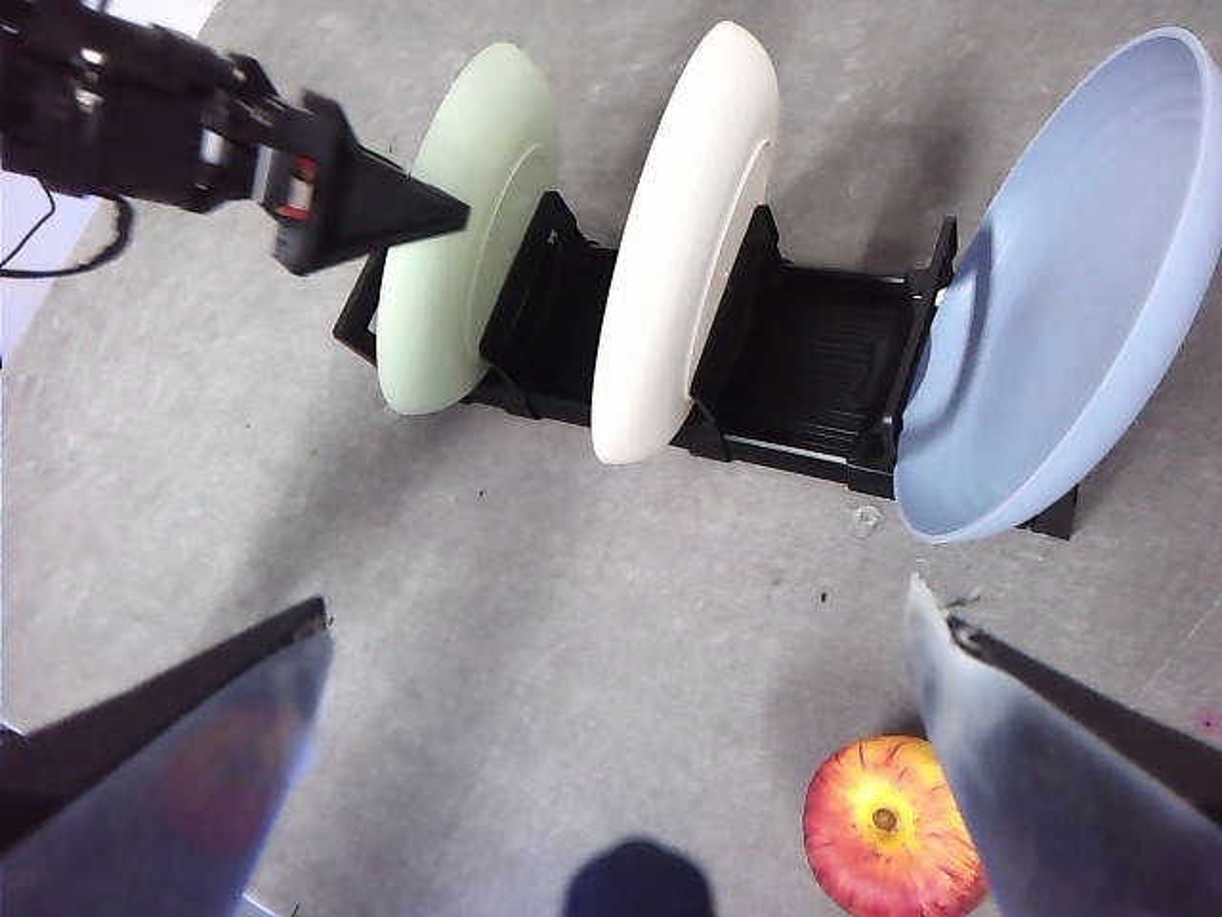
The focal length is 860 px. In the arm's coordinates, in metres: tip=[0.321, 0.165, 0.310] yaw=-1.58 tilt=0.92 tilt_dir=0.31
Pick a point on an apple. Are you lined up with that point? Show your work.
Apple: pixel (888, 828)
Where the gripper would land, going straight down: (848, 795)
Gap right in the image: about 0.013 m
Gap up in the image: about -0.011 m
Image right, in the arm's axes = (cos(yaw), sin(yaw)) = (cos(-1.58), sin(-1.58)) = (-0.009, -1.000)
Image up, in the arm's axes = (-sin(yaw), cos(yaw)) = (1.000, -0.009)
Move = gap right * image right + gap up * image up = 0.013 * (-0.009, -1.000) + (-0.011) * (1.000, -0.009) = (-0.011, -0.013) m
Target = tip + move = (0.321, 0.165) + (-0.011, -0.013) = (0.310, 0.152) m
Distance to move = sqrt((-0.011)^2 + (-0.013)^2) = 0.017 m
Lined up (within 0.02 m)? 0.017 < 0.02, so yes
